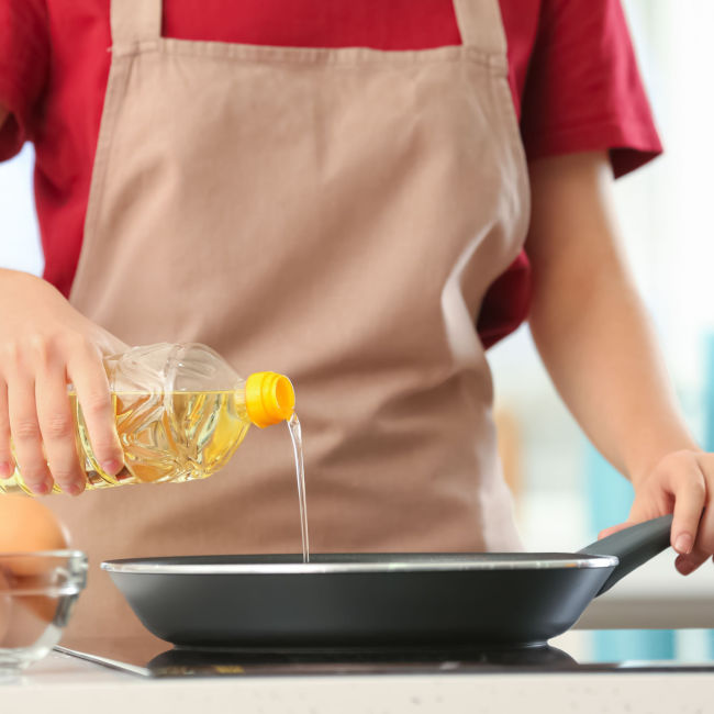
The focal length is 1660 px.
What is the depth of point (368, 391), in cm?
128.6
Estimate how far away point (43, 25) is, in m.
1.296
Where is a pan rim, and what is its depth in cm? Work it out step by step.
Position in the image: (347, 569)
Edge pixels: (106, 569), (615, 565)
Apparent size = √((615 - 106)² + (569 - 565)²) = 509 px
Physical size ≈ 24.8 cm
Depth = focal length × physical size / apparent size = 1660 × 24.8 / 509 = 80.9 cm
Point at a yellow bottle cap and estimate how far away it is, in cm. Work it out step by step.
Position in the image: (269, 399)
Edge pixels: (265, 372), (272, 423)
Apparent size = √((272 - 265)² + (423 - 372)²) = 51 px
Physical size ≈ 2.9 cm
Depth = focal length × physical size / apparent size = 1660 × 2.9 / 51 = 94.4 cm
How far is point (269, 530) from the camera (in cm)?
125.2
